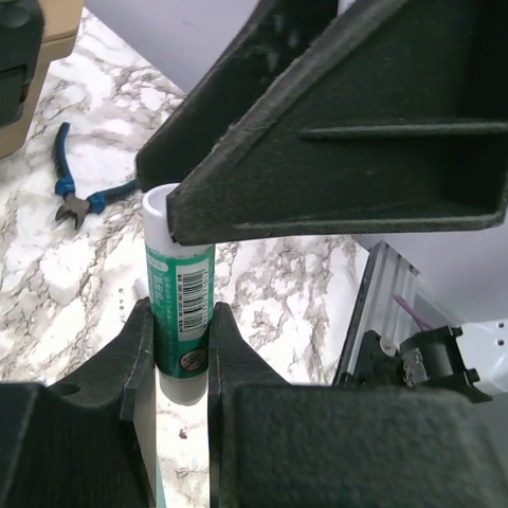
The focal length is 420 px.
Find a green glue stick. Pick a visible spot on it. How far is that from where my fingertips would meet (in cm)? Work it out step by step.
Where the fingertips would meet: pixel (187, 311), depth ≈ 14.9 cm
Green glue stick: pixel (180, 272), depth ≈ 10.8 cm
Forward = object depth - fingertip depth = 10.8 - 14.9 = -4.1 cm
Right of the fingertips ≈ 0.0 cm
Down from the fingertips ≈ -1.5 cm
Total distance = sqrt(forward^2 + right^2 + down^2) = sqrt((-4.1)^2 + 0.0^2 + (-1.5)^2) = 4.4 cm
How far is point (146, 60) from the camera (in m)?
0.704
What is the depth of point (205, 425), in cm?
3.2
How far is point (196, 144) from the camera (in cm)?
14.1
